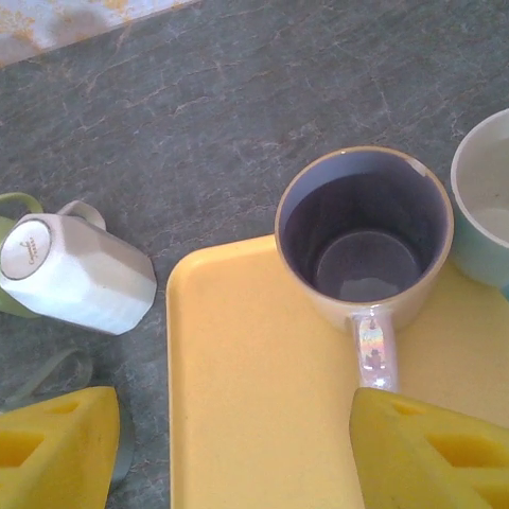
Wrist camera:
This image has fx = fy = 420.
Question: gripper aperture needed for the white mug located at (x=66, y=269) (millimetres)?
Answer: 76

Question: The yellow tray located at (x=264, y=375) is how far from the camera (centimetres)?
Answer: 31

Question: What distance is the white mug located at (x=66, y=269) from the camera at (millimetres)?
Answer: 280

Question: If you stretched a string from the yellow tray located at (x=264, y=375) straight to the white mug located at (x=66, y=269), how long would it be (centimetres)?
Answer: 16

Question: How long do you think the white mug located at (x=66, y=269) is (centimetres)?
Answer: 12

